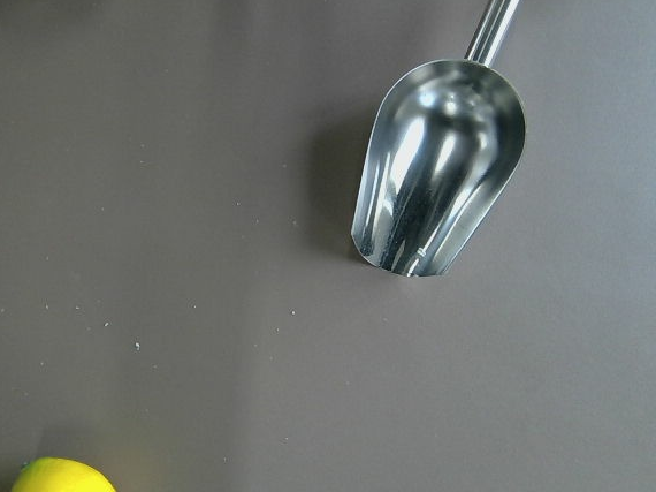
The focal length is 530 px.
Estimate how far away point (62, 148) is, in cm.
39.2
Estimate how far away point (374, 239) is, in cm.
36.9
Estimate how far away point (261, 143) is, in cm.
38.8
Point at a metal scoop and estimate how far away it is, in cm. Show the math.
Location: (447, 137)
Opposite edges: (393, 85), (524, 120)
Apparent size = sqrt((524 - 393)**2 + (120 - 85)**2) = 136 px
True size ~ 8.5 cm
Distance = focal length * true size / apparent size = 530 * 8.5 / 136 = 33.1 cm
